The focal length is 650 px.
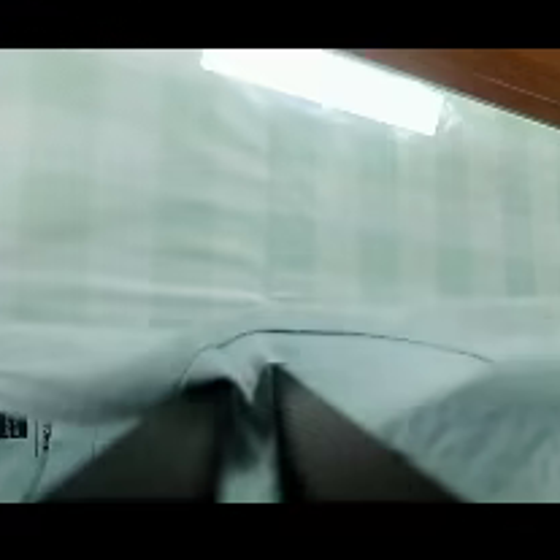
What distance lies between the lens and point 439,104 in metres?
0.536

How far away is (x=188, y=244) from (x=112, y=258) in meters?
0.049

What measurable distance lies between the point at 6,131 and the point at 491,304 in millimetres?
380

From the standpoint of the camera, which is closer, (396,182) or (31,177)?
(31,177)

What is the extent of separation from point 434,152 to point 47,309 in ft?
1.079

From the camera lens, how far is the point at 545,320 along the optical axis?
563mm

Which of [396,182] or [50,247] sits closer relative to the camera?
[50,247]

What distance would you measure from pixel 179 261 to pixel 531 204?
0.344 m

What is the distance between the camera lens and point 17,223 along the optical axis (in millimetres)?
341

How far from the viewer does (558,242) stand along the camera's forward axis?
1.939 ft

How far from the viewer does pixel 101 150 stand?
1.226 ft

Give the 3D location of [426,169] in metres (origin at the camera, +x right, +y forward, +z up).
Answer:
(0.115, 0.516, 0.087)

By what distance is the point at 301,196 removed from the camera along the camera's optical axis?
446mm

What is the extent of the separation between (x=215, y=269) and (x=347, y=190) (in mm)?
126

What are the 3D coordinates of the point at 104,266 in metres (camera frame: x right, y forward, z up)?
(-0.099, 0.362, 0.008)

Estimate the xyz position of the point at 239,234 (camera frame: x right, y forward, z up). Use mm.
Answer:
(-26, 414, 29)

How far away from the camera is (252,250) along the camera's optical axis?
16.41 inches

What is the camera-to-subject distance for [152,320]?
14.69 inches

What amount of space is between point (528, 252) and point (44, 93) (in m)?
0.410

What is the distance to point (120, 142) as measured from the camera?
0.381 m

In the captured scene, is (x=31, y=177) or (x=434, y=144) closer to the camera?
(x=31, y=177)
